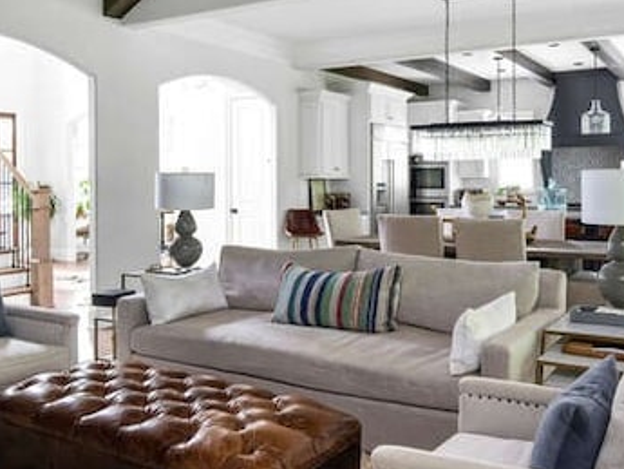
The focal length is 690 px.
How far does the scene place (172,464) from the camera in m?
2.24

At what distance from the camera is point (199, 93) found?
9.33 meters

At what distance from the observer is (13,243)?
25.8 ft

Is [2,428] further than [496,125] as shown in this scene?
No

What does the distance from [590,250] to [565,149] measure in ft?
16.9

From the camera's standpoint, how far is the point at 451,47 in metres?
6.51

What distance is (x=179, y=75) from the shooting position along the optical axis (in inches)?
256

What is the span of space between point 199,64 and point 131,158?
1.23 meters

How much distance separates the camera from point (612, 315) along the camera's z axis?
304 centimetres

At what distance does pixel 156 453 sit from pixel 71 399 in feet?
1.97

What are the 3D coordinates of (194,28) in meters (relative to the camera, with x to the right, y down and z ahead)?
(-1.09, -1.94, 6.54)

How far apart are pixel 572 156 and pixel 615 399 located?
8.71 m

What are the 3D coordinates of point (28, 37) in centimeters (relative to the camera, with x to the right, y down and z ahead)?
(-207, -146, 525)

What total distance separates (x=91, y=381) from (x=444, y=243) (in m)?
3.23

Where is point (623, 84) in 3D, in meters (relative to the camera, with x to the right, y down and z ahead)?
(4.39, -2.12, 9.25)

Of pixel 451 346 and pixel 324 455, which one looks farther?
pixel 451 346

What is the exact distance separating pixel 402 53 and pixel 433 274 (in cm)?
395

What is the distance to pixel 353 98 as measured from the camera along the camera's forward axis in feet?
28.8

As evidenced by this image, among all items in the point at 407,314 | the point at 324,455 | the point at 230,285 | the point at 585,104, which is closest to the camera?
the point at 324,455

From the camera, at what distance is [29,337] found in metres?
3.73

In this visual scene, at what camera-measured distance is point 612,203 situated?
2.91 meters

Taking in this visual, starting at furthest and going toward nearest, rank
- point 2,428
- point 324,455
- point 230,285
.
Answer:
1. point 230,285
2. point 2,428
3. point 324,455

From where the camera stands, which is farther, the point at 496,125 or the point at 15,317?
the point at 496,125
